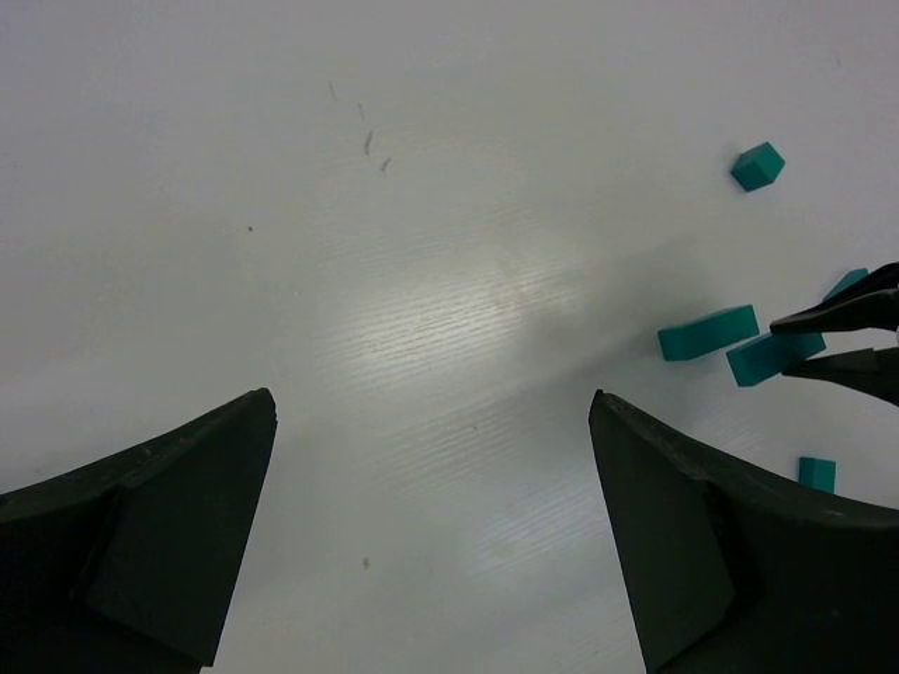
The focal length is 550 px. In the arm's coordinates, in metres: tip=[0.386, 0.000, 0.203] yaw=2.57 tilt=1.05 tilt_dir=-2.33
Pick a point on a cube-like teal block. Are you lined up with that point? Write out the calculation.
Cube-like teal block: at (722, 329)
Spot straight below the gripper: (344, 415)
Offset right in the picture ≈ 0.275 m
Offset up in the picture ≈ 0.061 m
Picture right, in the arm's axes = (cos(yaw), sin(yaw)) = (cos(2.57), sin(2.57)) = (-0.841, 0.541)
Picture up, in the arm's axes = (-sin(yaw), cos(yaw)) = (-0.541, -0.841)
Move = offset right × picture right + offset up × picture up = 0.275 × (-0.841, 0.541) + 0.061 × (-0.541, -0.841) = (-0.264, 0.097) m
Target = tip + move = (0.386, 0.000) + (-0.264, 0.097) = (0.122, 0.097) m
Length of the move = √((-0.264)² + 0.097²) = 0.281 m
Lined up (within 0.02 m)? 0.281 ≥ 0.02, so no
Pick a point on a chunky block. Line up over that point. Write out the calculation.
Chunky block: at (760, 358)
Spot straight below the gripper: (344, 415)
Offset right in the picture ≈ 0.261 m
Offset up in the picture ≈ 0.034 m
Picture right, in the arm's axes = (cos(yaw), sin(yaw)) = (cos(2.57), sin(2.57)) = (-0.841, 0.541)
Picture up, in the arm's axes = (-sin(yaw), cos(yaw)) = (-0.541, -0.841)
Move = offset right × picture right + offset up × picture up = 0.261 × (-0.841, 0.541) + 0.034 × (-0.541, -0.841) = (-0.238, 0.113) m
Target = tip + move = (0.386, 0.000) + (-0.238, 0.113) = (0.148, 0.113) m
Length of the move = √((-0.238)² + 0.113²) = 0.263 m
Lined up before the move (within 0.02 m)? 0.263 ≥ 0.02, so no
